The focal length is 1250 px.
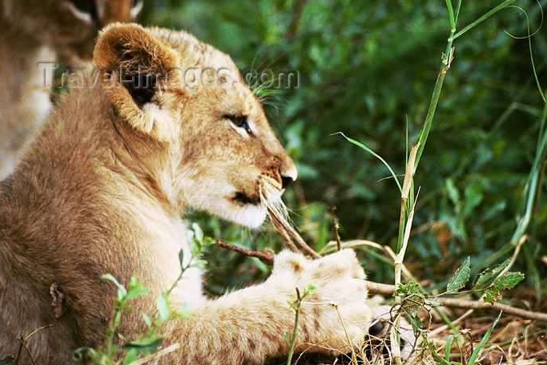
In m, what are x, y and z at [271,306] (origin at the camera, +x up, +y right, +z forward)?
(-0.52, -0.01, 5.28)

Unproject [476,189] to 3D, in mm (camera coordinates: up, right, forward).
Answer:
(-45, 1256, 7768)

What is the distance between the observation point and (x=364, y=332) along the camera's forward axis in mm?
5376

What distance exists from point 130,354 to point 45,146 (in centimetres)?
205

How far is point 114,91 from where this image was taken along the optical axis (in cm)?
547

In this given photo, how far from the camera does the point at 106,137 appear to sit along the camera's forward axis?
5608 mm

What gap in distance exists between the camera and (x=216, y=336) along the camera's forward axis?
511 cm

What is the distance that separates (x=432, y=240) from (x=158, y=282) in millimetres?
2919

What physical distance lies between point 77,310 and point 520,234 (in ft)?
8.95

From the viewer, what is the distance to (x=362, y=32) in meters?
10.5

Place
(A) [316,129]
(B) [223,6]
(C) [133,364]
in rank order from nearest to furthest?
(C) [133,364], (A) [316,129], (B) [223,6]

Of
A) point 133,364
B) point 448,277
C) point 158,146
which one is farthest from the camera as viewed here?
point 448,277

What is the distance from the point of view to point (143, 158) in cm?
578

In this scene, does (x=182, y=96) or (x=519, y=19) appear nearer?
(x=182, y=96)

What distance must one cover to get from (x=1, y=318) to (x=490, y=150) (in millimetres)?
4888

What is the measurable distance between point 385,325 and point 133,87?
1.58 m

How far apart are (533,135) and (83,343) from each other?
19.0 ft

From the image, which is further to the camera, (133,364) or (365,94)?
(365,94)

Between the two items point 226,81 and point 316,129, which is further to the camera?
point 316,129

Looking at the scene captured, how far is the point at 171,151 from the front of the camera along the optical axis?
19.4ft

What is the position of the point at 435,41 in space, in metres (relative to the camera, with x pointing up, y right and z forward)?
(1.14, 1.31, 10.15)

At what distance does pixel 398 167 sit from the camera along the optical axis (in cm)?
984

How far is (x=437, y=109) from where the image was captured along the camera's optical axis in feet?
31.5
